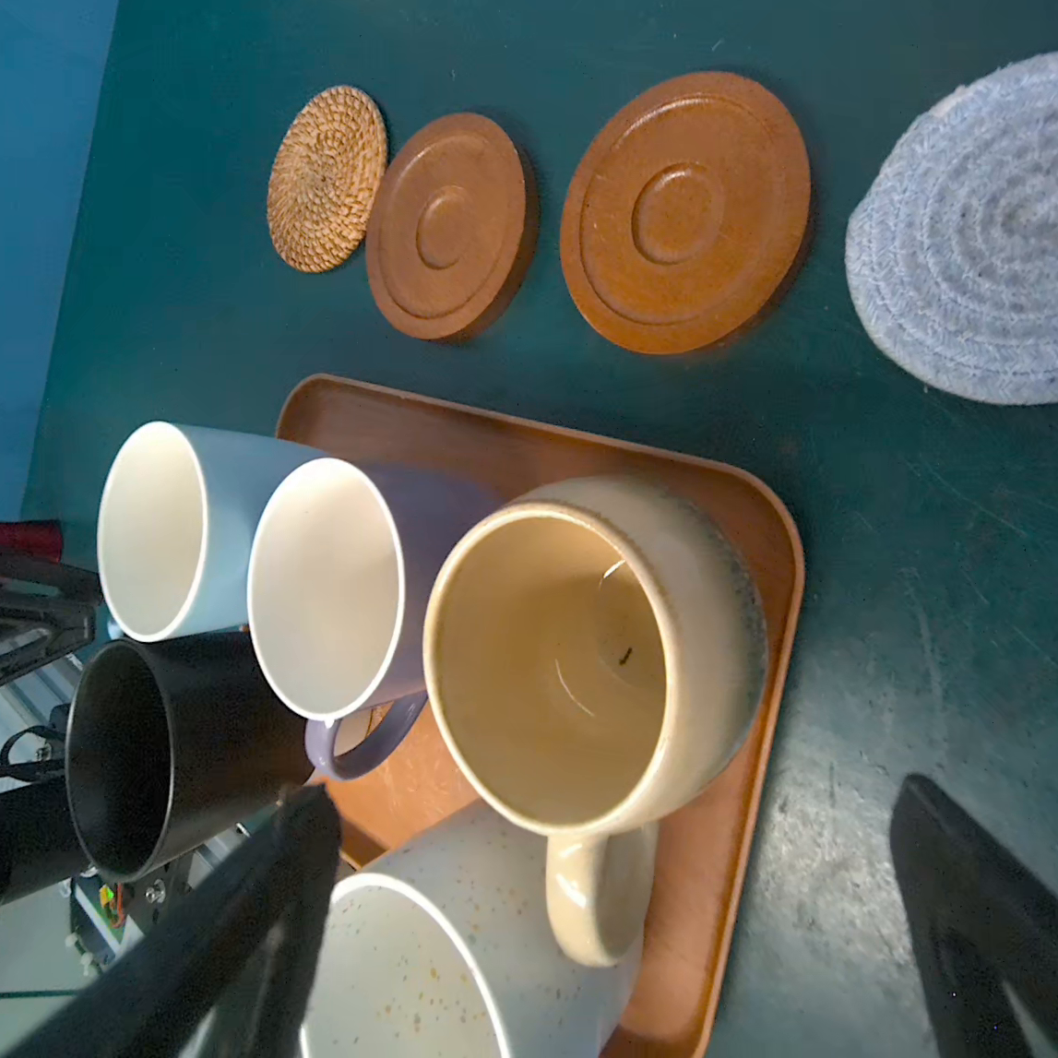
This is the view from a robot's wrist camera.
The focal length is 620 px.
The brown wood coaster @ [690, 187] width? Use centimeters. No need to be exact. 11 centimeters
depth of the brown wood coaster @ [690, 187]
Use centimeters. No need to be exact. 26 centimeters
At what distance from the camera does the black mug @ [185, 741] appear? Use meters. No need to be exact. 0.24 meters
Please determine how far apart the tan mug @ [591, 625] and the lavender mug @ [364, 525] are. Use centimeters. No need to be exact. 10 centimeters
